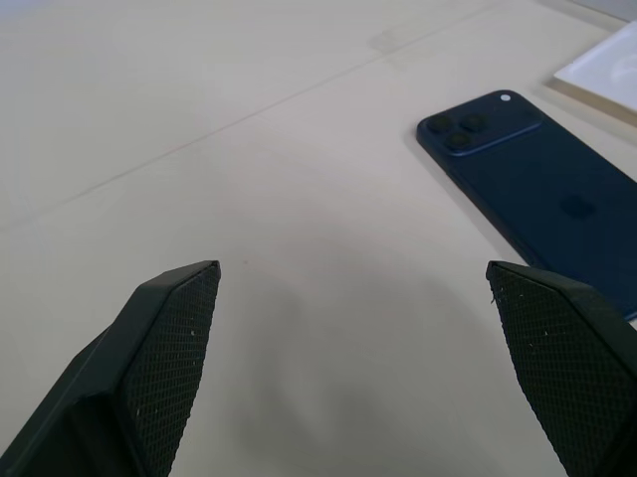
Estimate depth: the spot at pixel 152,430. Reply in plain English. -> Approximately 0.064 m.
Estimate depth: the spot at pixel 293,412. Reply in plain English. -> Approximately 0.131 m.
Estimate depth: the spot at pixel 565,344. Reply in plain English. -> Approximately 0.071 m.
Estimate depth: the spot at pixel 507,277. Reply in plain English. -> Approximately 0.094 m.
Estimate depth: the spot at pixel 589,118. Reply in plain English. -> Approximately 0.238 m.
